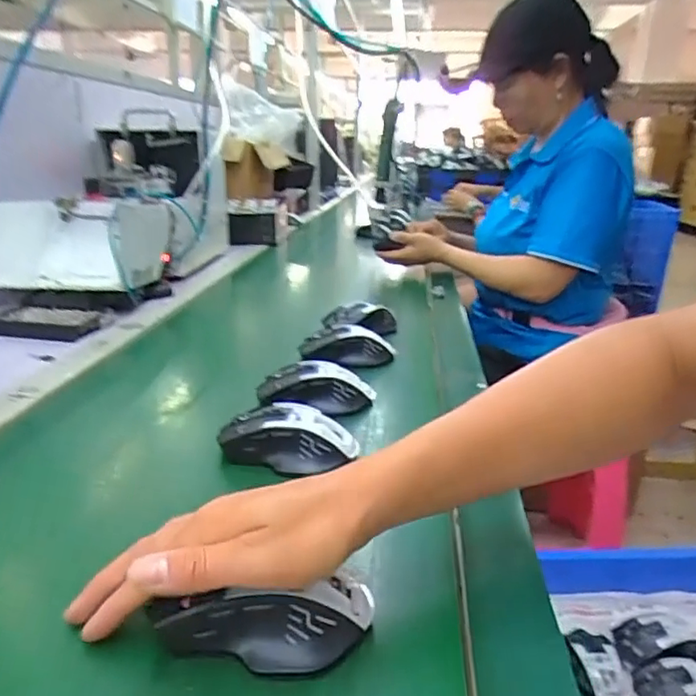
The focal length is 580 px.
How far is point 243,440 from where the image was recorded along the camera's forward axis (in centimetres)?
46.7

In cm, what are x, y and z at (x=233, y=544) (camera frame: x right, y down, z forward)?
(-5.4, 9.2, 27.0)

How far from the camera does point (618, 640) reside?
76.0cm

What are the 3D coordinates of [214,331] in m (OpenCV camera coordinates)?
(-0.250, -0.031, 1.074)

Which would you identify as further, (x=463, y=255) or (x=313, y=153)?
(x=313, y=153)

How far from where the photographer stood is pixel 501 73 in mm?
1204

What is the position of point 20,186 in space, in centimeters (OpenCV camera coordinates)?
(-66.1, -32.7, 116.2)

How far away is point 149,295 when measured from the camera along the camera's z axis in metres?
0.942

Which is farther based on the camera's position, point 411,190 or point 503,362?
point 411,190

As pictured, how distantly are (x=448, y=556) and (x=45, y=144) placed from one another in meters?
1.110

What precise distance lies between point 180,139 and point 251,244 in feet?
1.117

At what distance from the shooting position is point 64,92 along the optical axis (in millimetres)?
1047

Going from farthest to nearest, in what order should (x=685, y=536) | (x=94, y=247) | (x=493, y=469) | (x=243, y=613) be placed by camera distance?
1. (x=685, y=536)
2. (x=94, y=247)
3. (x=493, y=469)
4. (x=243, y=613)

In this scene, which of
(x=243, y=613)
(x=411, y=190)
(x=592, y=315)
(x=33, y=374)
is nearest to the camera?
(x=243, y=613)

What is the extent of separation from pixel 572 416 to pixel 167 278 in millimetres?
901

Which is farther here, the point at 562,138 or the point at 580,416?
the point at 562,138

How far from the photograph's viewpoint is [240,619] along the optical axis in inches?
11.19

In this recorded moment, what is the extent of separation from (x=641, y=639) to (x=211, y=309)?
852 millimetres

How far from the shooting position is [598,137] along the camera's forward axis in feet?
3.238

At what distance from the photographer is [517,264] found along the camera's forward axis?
1049mm

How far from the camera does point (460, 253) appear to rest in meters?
1.114

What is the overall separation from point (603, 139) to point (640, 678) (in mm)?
817

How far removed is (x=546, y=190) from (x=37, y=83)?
2.985ft
